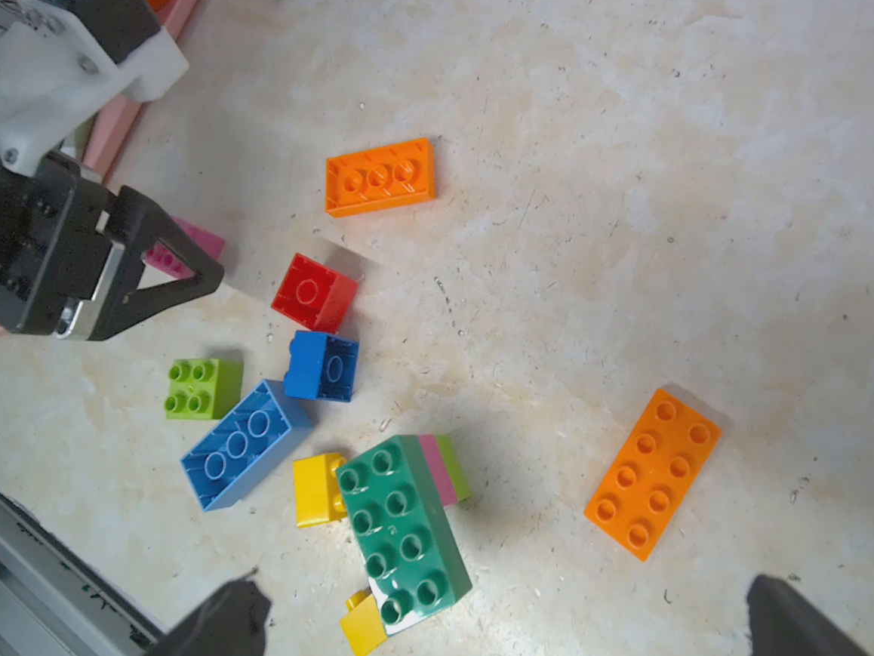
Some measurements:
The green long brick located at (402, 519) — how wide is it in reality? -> 0.036 metres
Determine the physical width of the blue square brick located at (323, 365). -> 0.035 metres
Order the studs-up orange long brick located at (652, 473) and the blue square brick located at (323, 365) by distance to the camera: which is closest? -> the studs-up orange long brick
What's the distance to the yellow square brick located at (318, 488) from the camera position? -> 0.255 metres
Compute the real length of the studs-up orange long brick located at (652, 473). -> 0.063 metres
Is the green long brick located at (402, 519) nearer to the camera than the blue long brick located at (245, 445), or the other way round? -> the green long brick
